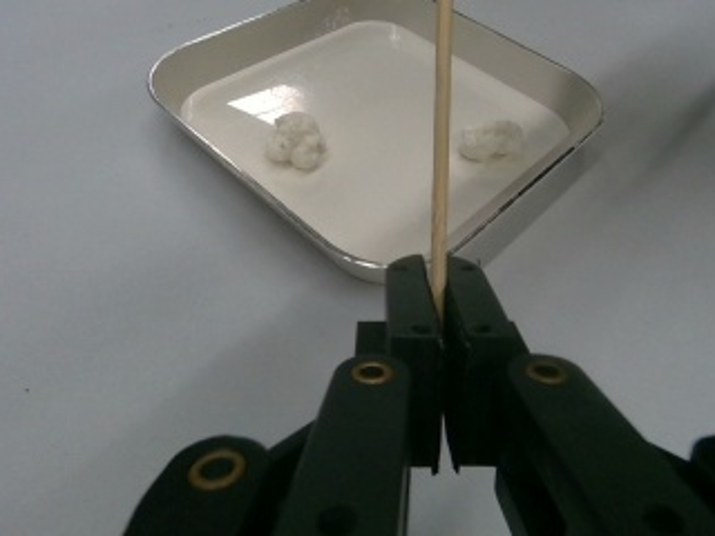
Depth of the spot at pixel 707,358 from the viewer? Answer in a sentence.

The depth is 152 millimeters.

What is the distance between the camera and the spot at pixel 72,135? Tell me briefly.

200 millimeters or so.

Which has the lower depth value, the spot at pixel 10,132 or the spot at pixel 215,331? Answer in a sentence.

That's the spot at pixel 215,331.

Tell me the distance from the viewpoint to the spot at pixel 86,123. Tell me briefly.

About 204 millimeters from the camera.

